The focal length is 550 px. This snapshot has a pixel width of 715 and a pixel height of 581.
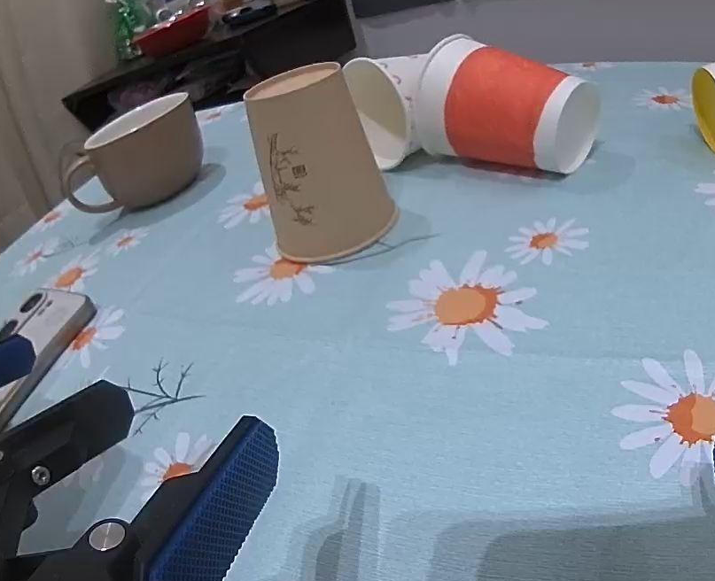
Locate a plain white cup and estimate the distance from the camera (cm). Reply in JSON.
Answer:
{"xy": [383, 112], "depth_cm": 32.6}

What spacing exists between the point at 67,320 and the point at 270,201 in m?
0.144

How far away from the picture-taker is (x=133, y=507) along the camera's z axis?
0.182 m

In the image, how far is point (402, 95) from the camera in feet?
0.986

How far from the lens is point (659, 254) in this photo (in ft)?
0.667

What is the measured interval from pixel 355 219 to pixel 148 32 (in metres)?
0.960

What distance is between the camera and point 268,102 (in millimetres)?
241

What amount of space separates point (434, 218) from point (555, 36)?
0.793 m

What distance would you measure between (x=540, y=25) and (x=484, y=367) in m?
0.902

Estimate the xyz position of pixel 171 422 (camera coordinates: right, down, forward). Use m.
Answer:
(-0.079, 0.054, 0.214)

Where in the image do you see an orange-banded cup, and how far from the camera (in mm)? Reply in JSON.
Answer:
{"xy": [502, 112], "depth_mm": 265}

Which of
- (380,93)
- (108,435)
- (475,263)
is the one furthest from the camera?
(380,93)

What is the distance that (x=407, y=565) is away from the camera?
0.137 metres

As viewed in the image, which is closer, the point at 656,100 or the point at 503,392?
the point at 503,392

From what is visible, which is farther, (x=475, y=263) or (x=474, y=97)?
(x=474, y=97)

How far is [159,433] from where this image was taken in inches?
8.29

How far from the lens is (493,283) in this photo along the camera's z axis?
22.2 cm

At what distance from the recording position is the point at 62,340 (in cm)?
28.6

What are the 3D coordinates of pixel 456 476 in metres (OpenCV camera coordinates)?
(0.028, 0.056, 0.155)
